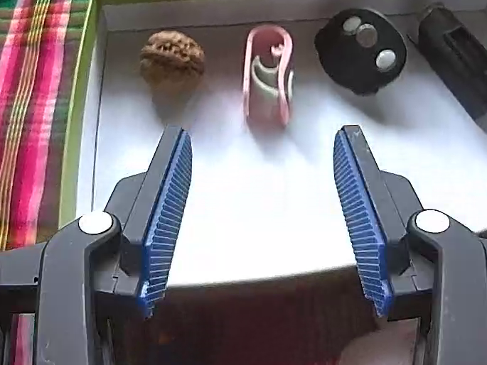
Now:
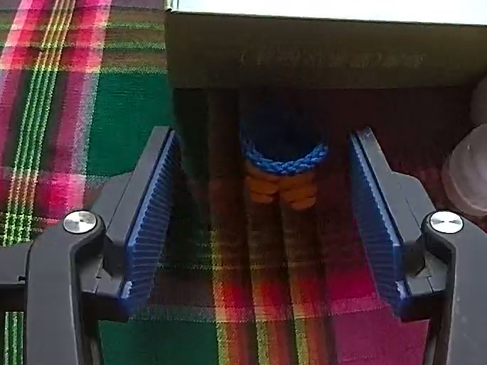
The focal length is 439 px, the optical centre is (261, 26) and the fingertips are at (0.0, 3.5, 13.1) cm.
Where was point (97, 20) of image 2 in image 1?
[27, 237]
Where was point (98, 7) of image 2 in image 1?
[27, 223]
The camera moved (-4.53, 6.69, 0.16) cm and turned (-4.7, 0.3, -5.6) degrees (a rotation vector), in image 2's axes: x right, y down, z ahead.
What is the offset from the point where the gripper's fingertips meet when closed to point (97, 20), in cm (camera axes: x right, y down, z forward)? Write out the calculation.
In image 1: (27, 237)
Lens distortion: too large to triangulate
Depth ≈ 15.3 cm
Right of the camera ≈ -6.0 cm
Down from the camera ≈ -0.2 cm
Offset = (right, down, depth) − fingertips = (-6.0, -0.2, 15.3) − (0.0, 3.5, 13.1) = (-6.0, -3.7, 2.2) cm
Between the fingers? no
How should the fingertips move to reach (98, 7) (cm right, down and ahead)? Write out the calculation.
In image 1: (27, 223)
Lens distortion: too large to triangulate
Depth ≈ 15.7 cm
Right of the camera ≈ -6.1 cm
Down from the camera ≈ -0.7 cm
Offset = (right, down, depth) − fingertips = (-6.1, -0.7, 15.7) − (0.0, 3.5, 13.1) = (-6.1, -4.2, 2.6) cm
Between the fingers? no
